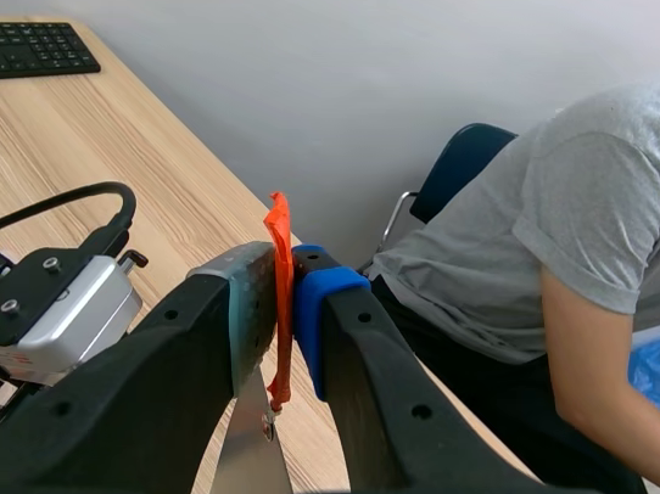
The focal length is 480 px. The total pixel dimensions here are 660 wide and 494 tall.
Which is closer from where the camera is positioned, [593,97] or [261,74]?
[593,97]

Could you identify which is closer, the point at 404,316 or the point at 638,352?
the point at 404,316

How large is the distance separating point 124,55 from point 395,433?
0.926 m

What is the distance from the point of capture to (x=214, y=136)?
95.5 cm

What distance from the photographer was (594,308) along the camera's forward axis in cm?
55.9

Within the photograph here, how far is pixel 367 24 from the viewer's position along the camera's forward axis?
0.818 meters

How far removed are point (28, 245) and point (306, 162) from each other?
0.615 metres

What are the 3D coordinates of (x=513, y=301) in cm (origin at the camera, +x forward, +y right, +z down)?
(70.9, 27.3, 8.1)

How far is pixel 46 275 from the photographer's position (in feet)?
0.591

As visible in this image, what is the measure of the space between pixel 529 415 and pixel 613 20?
0.694 meters

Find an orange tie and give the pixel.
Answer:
(279, 224)

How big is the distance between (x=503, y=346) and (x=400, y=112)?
478 millimetres

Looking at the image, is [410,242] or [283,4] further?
[410,242]

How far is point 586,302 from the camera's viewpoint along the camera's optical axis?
56.2cm

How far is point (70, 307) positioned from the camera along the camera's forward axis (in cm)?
16.9

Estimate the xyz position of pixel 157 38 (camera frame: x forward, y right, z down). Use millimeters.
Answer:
(814, -296, -359)

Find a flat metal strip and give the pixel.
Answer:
(246,473)

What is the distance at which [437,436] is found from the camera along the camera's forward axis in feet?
0.203

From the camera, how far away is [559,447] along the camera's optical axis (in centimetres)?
71.0
